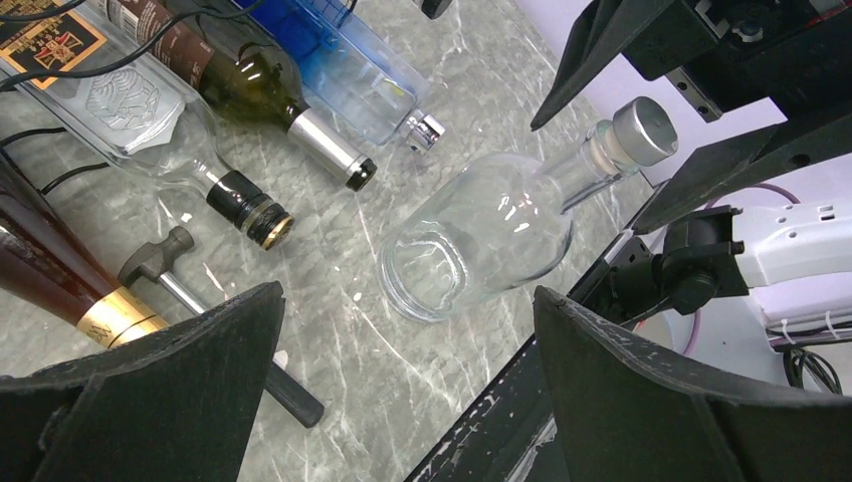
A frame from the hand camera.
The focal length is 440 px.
[request] Find the left/right offset of the black handle relative to the tips of the gripper.
[reply] Roughly 88 mm to the left for the black handle.
[request] How far does the hand need to go straight ahead to be even with the black handle?
[reply] 27 mm more.
